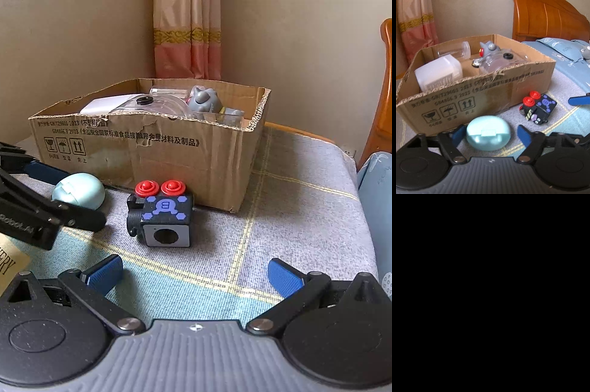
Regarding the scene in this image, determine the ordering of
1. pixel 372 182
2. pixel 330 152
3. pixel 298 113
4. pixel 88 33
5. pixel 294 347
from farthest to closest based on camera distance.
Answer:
pixel 298 113 → pixel 372 182 → pixel 88 33 → pixel 330 152 → pixel 294 347

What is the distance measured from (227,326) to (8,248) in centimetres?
20.3

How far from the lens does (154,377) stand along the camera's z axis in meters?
0.04

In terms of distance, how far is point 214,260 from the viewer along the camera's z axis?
0.15m

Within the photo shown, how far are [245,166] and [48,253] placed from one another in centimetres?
17.0

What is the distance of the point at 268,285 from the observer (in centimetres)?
13.7

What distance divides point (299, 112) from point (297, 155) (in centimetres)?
76.2

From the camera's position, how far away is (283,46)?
754mm

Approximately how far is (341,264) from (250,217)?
89 millimetres

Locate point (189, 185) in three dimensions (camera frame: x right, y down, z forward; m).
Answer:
(-0.005, -0.008, 0.180)

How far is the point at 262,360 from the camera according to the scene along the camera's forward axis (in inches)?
1.59

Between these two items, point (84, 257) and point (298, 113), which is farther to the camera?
point (298, 113)

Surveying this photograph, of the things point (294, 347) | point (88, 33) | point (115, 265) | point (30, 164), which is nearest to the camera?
point (294, 347)

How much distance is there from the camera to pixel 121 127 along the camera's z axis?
0.17 metres

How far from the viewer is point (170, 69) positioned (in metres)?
0.70

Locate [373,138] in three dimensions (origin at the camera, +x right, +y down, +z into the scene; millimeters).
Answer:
(703, -240, 662)

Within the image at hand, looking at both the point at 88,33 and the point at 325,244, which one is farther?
the point at 88,33

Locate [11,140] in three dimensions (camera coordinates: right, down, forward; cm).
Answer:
(-39.5, -12.6, 34.9)

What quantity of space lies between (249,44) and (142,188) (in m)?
0.96

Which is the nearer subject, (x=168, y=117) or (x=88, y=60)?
(x=168, y=117)

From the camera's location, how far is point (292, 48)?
0.74 metres

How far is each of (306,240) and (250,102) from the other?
0.26 m

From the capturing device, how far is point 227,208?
0.18m
